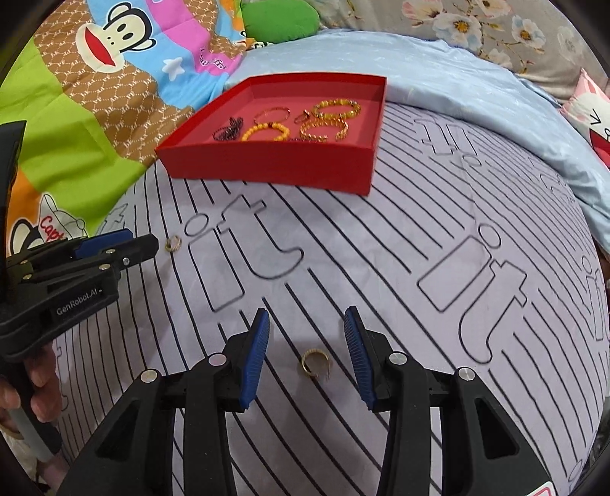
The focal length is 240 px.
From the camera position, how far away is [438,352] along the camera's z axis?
12.3 cm

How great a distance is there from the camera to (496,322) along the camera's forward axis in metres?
0.12

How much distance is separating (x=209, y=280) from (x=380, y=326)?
0.13m

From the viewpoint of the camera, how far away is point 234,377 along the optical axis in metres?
0.07

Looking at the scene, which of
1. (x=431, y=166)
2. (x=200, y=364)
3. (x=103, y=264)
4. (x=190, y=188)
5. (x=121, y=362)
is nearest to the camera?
(x=200, y=364)

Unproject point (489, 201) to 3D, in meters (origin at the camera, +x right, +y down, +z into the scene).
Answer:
(0.185, -0.056, 0.180)

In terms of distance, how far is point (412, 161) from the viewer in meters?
0.22

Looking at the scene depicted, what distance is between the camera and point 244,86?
323 millimetres

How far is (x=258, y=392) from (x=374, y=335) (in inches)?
3.24

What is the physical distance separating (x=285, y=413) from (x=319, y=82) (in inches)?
16.52

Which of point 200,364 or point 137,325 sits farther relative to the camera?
point 137,325

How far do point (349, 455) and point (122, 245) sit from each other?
19.2cm

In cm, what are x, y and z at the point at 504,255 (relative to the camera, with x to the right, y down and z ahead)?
(16.8, -0.2, 14.9)

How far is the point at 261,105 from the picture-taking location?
13.16 inches

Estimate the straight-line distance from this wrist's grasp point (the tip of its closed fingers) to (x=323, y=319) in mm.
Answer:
20

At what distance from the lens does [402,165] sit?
215 millimetres

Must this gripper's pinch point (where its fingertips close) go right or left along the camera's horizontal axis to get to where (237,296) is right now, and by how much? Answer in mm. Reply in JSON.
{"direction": "left", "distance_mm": 49}

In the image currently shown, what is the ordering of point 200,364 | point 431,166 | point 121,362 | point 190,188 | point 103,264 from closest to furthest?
point 200,364
point 103,264
point 121,362
point 431,166
point 190,188

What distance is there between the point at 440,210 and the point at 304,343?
0.511 ft

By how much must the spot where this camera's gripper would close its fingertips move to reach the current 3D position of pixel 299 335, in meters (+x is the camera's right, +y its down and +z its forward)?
(-0.005, 0.012, 0.013)

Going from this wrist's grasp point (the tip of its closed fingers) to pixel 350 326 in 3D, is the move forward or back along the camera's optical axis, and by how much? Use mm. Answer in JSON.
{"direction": "back", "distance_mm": 21}

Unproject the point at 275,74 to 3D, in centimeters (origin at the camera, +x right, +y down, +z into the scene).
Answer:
(-5.1, -30.8, 30.9)

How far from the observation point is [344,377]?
0.411 feet

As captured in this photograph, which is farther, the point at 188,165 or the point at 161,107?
the point at 161,107

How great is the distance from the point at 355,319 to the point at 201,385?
0.239 feet

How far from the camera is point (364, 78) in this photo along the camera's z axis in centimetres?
27.8

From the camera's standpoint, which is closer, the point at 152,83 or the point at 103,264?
the point at 103,264
